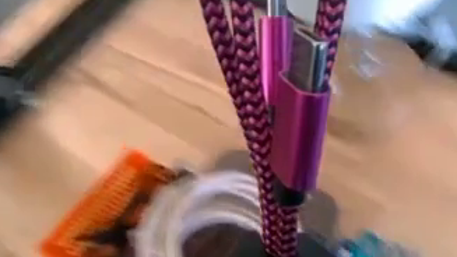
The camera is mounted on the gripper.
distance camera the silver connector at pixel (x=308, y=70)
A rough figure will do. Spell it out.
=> eight centimetres
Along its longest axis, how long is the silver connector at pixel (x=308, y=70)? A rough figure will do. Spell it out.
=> one centimetre
